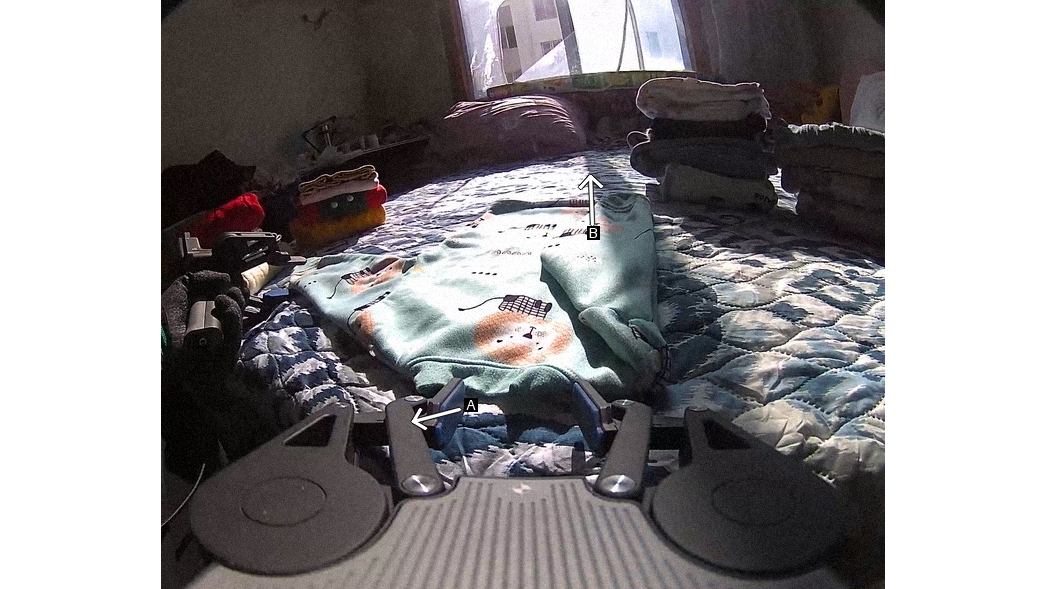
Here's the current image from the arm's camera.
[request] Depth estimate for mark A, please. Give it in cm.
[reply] Depth: 8 centimetres.
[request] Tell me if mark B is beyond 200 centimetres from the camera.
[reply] no
